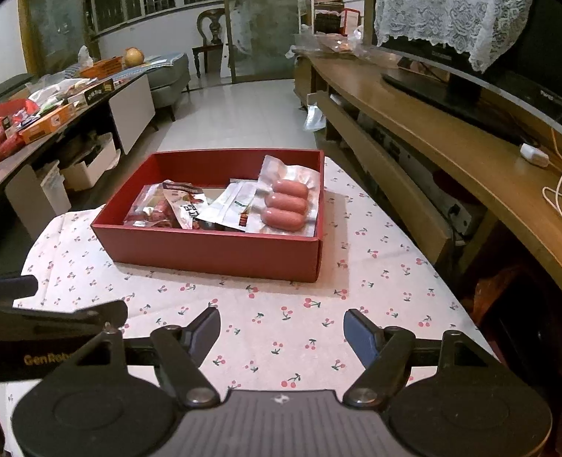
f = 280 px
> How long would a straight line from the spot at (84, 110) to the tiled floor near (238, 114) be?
40.8 in
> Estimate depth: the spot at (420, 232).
13.6 in
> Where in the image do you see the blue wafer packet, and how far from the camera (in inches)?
I don't see any blue wafer packet in this image.
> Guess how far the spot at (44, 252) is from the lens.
13.4 in
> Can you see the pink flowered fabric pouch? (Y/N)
N
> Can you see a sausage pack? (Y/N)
Y
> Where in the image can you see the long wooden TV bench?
(464, 148)
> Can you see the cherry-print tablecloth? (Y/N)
Y
